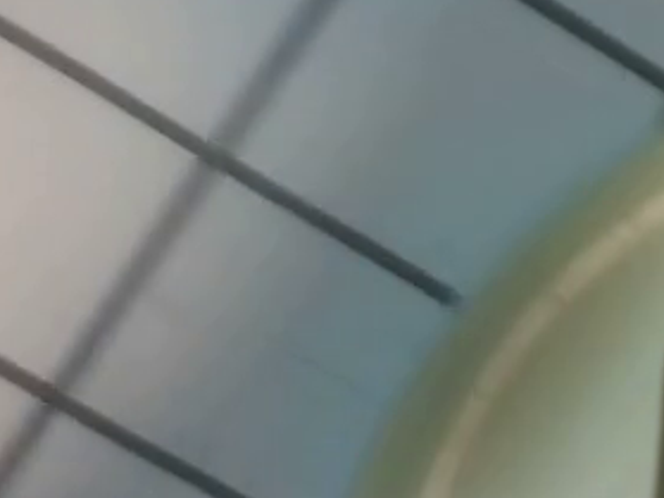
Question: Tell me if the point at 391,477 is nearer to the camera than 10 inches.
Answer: Yes.

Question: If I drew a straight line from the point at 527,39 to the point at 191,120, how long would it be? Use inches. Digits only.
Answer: 1.9

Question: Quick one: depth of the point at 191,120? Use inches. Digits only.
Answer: 8.0

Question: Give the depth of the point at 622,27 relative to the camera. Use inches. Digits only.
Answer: 7.8

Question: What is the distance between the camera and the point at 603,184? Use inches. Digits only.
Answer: 7.7

